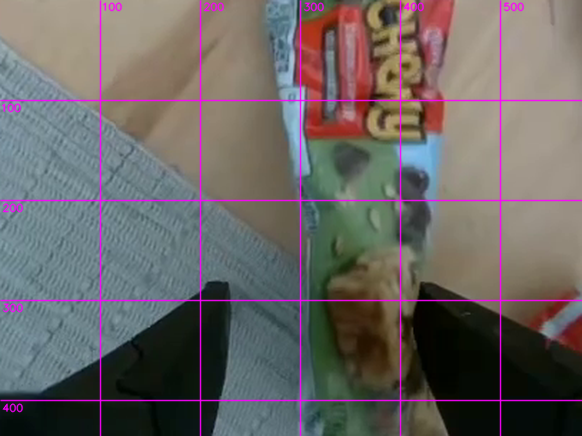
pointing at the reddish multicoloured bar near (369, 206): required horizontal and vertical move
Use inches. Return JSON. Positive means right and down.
{"right_in": 0.3, "down_in": -1.0}

